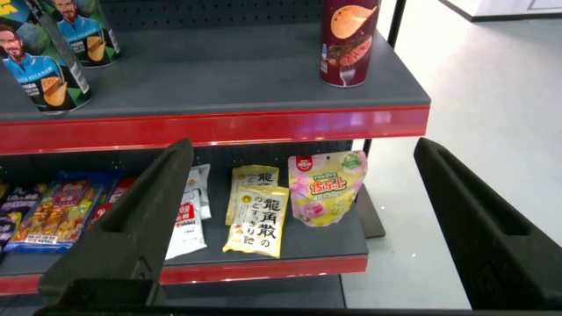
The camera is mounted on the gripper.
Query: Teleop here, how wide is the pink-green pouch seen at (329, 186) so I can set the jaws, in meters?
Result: 0.179 meters.
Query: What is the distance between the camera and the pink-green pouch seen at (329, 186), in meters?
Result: 0.676 meters.
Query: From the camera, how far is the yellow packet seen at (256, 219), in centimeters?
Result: 73.1 centimeters.
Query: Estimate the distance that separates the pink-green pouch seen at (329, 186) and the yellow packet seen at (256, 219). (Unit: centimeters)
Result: 20.4 centimeters.
